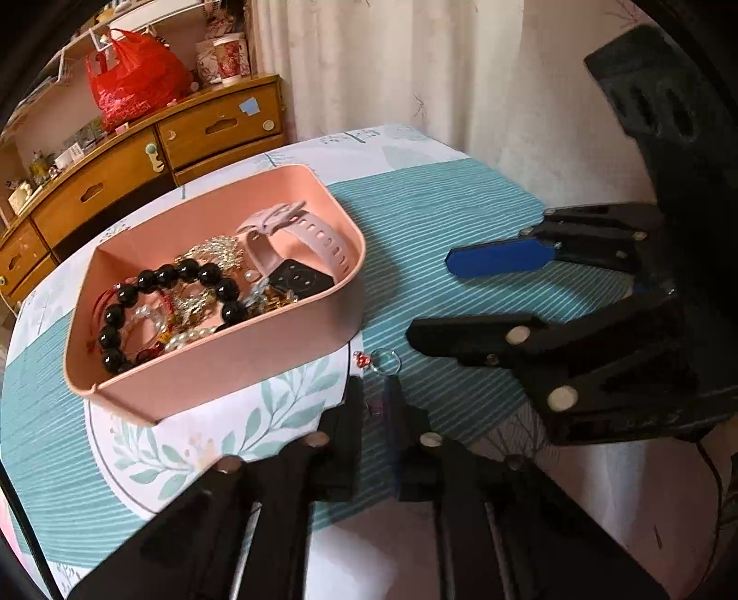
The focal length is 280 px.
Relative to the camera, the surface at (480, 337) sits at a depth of 9.7 centimeters.
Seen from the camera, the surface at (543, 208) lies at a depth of 23.5 centimeters.
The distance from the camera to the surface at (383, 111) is 39.6 centimeters.
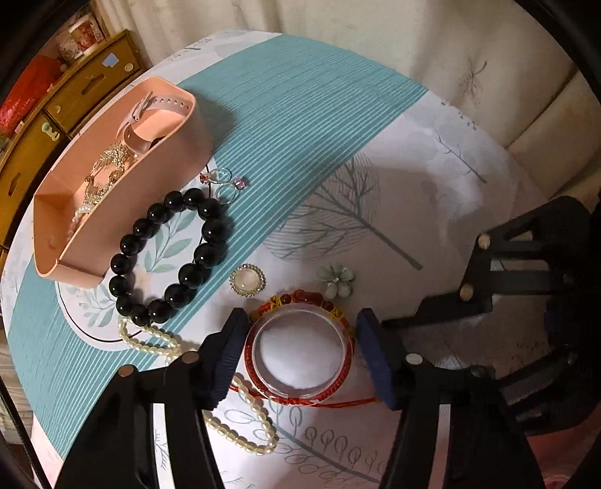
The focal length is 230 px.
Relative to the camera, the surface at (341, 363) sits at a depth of 11.5 centimeters.
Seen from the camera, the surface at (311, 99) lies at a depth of 17.5 centimeters.
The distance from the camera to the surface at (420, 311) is 10.2 centimeters.
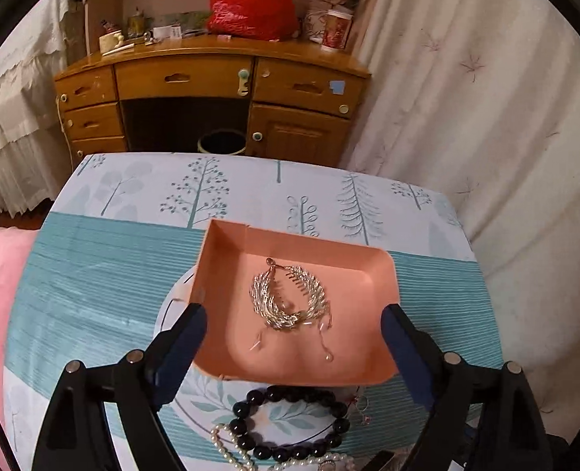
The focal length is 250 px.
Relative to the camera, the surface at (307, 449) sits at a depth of 14.1 centimeters.
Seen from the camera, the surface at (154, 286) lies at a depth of 21.0 centimeters.
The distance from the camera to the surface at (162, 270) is 22.1 centimeters.
